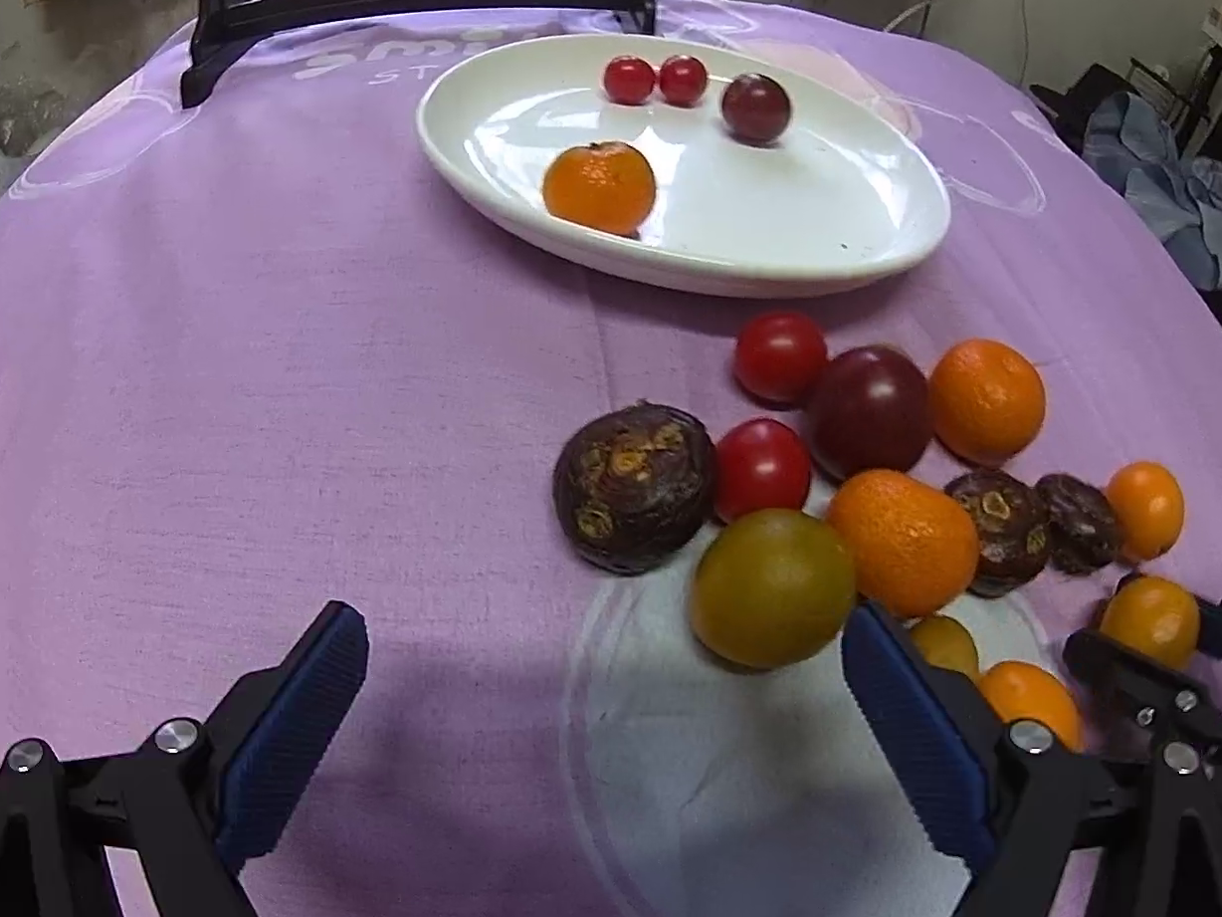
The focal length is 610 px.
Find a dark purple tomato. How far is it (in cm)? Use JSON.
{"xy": [869, 418], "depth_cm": 16.1}
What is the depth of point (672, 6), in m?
0.459
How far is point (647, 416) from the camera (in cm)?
16.0
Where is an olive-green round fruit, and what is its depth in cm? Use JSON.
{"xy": [774, 584], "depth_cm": 12.7}
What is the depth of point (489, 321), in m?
0.208
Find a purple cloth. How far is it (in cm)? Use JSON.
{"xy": [227, 373], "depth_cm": 18.4}
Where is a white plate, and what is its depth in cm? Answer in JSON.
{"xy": [836, 207], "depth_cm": 27.1}
